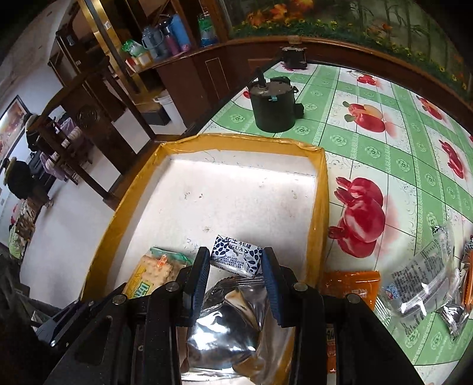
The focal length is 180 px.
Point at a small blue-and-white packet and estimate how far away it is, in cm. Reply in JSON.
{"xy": [236, 258], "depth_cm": 12.6}
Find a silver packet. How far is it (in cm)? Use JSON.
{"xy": [231, 326], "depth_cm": 10.8}
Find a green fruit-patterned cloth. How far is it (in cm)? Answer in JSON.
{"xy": [384, 154], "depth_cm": 16.8}
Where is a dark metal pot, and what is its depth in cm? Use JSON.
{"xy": [273, 110], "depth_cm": 19.8}
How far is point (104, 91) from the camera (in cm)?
209.7
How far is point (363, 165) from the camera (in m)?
0.170
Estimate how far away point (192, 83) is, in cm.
113.7
